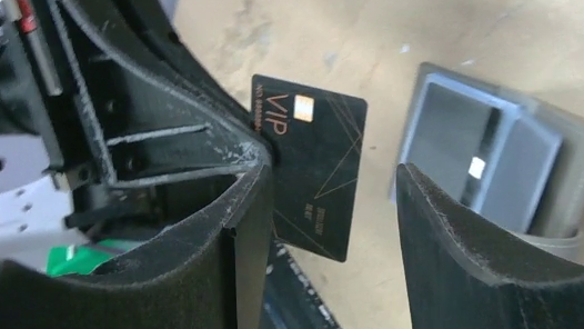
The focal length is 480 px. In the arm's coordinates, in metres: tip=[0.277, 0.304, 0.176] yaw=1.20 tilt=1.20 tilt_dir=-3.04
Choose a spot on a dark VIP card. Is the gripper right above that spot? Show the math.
Dark VIP card: pixel (308, 119)
Spot straight below the gripper: (530, 167)
Gap right in the picture ≈ -0.051 m
Gap up in the picture ≈ 0.021 m
Picture right, in the arm's axes = (cos(yaw), sin(yaw)) = (cos(1.20), sin(1.20)) = (0.362, 0.932)
Picture up, in the arm's axes = (-sin(yaw), cos(yaw)) = (-0.932, 0.362)
Move = gap right × picture right + gap up × picture up = -0.051 × (0.362, 0.932) + 0.021 × (-0.932, 0.362) = (-0.038, -0.040) m
Goal = tip + move = (0.277, 0.304) + (-0.038, -0.040) = (0.239, 0.264) m
Distance to move = √((-0.038)² + (-0.040)²) = 0.055 m
Lined up (within 0.02 m)? 0.055 ≥ 0.02, so no
